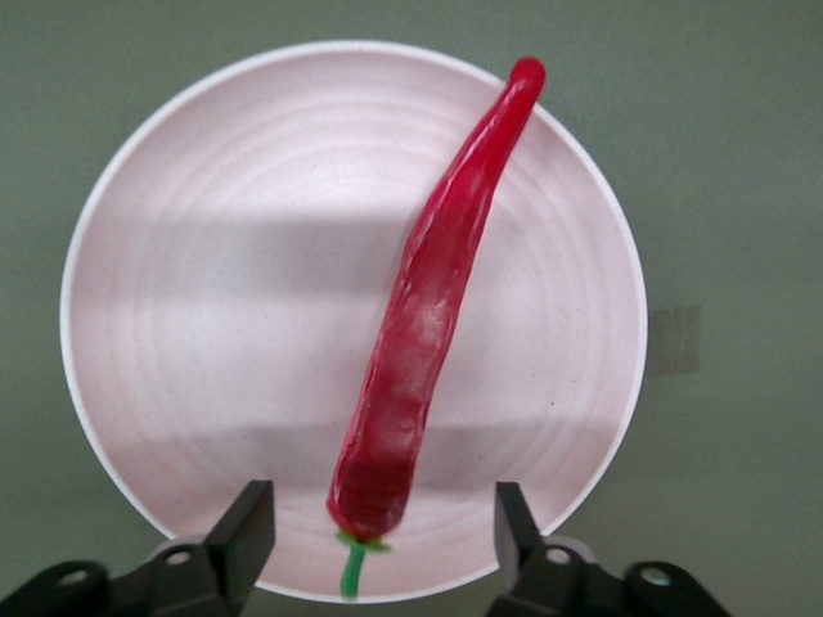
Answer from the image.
Depth of the red chili pepper near (425, 321) from the viewer? I need it in centimetres.
Answer:
about 17.3 centimeters
Depth of the pink plate near (194, 321) from the viewer? I need it in centimetres.
Answer:
about 18.2 centimeters
What translation, sideways and vertical only, points the jaws at the red chili pepper near (425, 321)? I need it in centimetres.
Answer:
right by 1.4 centimeters, up by 5.9 centimeters
The pink plate near (194, 321), relative to the gripper: left side or right side?
Answer:
left
Should the arm shift up or down, in the image from its camera, to be aimed at the pink plate near (194, 321)?
Answer:
up
